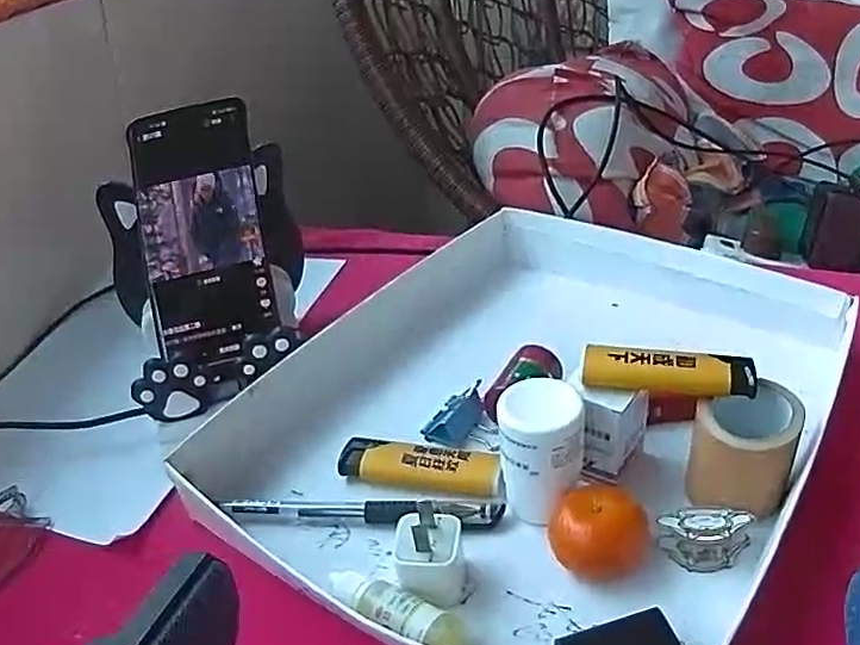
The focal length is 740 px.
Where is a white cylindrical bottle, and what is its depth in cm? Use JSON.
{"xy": [540, 432], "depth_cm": 29.1}
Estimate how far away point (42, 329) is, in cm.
45.7
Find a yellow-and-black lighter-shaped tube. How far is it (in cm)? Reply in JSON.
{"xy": [421, 467], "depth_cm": 33.8}
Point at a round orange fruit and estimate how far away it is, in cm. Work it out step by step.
Pixel: (599, 529)
Edges: (554, 511), (646, 554)
Size in pixels = √((646 - 554)² + (554 - 511)²) = 102 px
Actual size ≈ 4.1 cm
Depth = focal length × actual size / size in pixels = 740 × 4.1 / 102 = 29.7 cm
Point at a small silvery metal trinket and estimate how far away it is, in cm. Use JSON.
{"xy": [706, 535], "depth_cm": 29.7}
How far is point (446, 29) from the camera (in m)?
0.69
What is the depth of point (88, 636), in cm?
26.4
